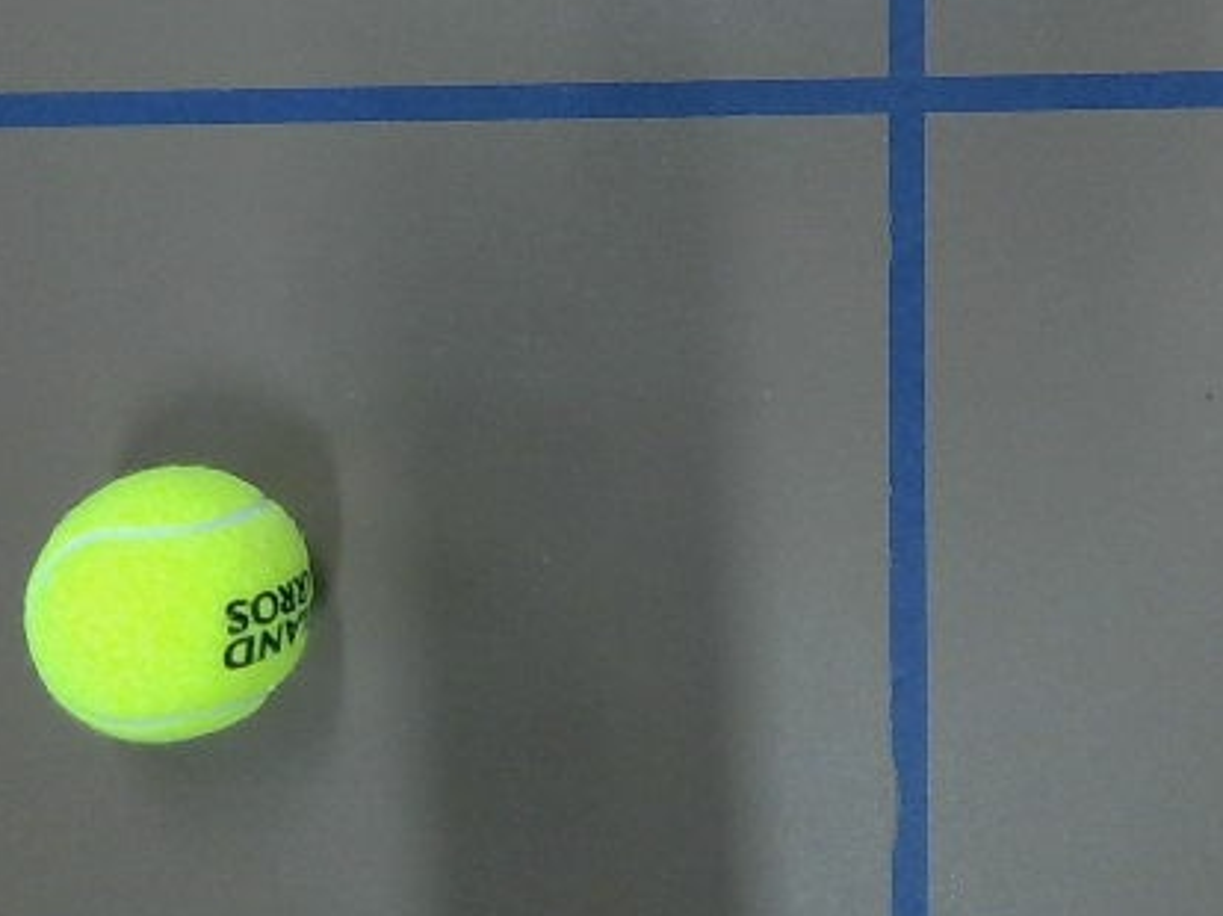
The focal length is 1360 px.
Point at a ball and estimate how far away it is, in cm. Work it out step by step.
Position in the image: (172, 580)
Edge pixels: (126, 476), (211, 731)
Apparent size = √((211 − 126)² + (731 − 476)²) = 269 px
Real size ≈ 6.7 cm
Depth = focal length × real size / apparent size = 1360 × 6.7 / 269 = 33.9 cm
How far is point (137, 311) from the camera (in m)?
0.393
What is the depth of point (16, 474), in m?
0.393
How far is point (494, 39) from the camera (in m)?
0.389
